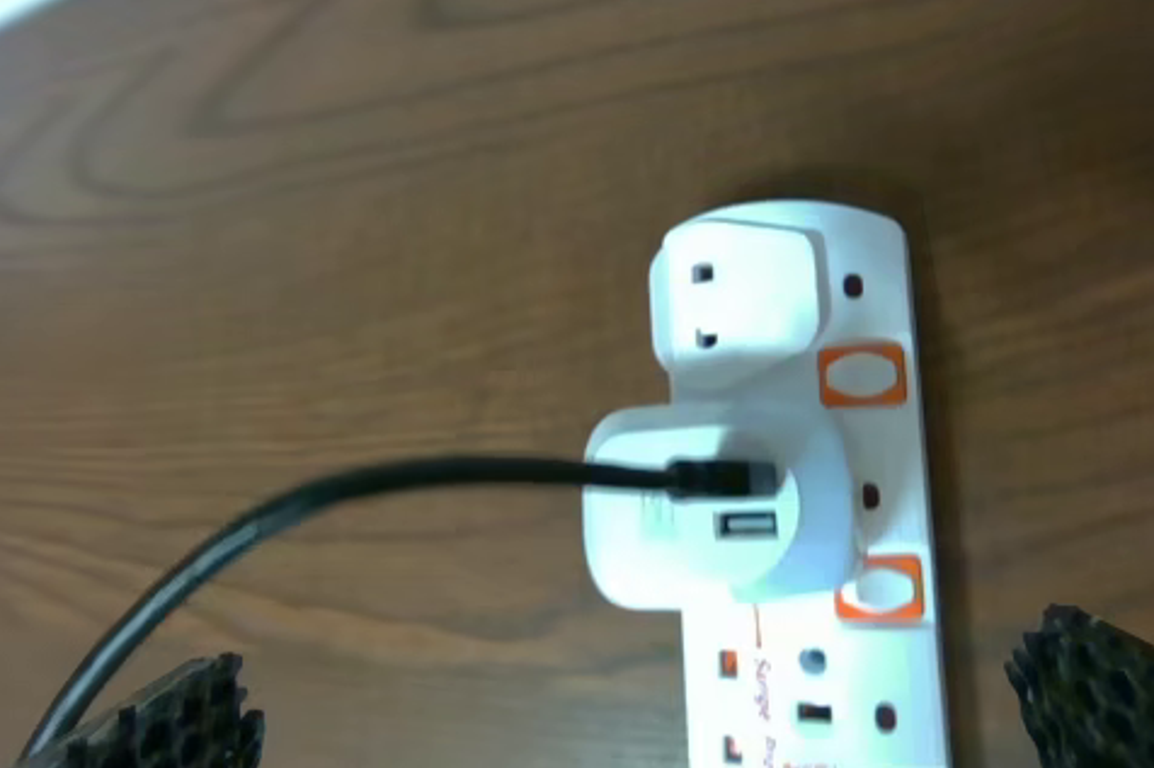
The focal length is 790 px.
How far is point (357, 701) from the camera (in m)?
0.300
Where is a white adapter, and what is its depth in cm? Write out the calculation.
Position in the image: (781, 284)
Endpoints: (587, 548), (930, 521)
Span in pixels = sqrt((930 - 587)**2 + (548 - 521)**2) = 344 px
True span ~ 8.6 cm
Depth = focal length * true span / span in pixels = 790 * 8.6 / 344 = 19.8 cm
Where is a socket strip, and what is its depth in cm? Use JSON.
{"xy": [818, 735], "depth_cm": 19.8}
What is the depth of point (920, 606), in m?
0.194
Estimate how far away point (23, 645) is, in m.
0.407
